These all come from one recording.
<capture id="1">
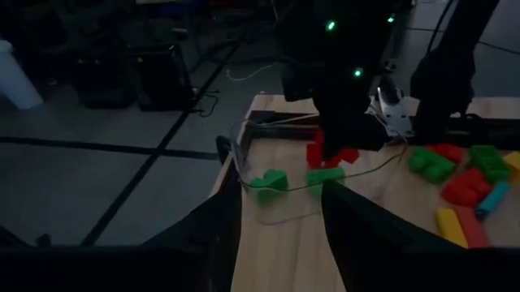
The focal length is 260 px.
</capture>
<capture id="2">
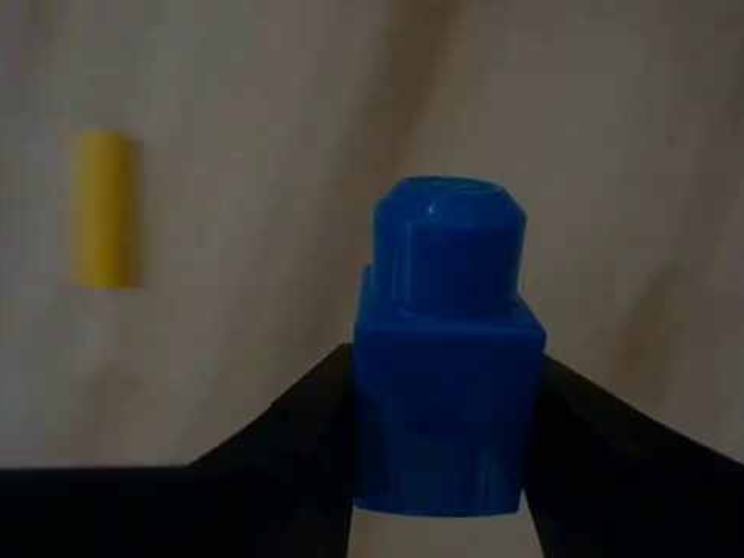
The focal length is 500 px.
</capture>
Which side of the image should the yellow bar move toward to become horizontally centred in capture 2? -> Right
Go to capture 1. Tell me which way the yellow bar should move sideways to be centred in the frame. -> Left
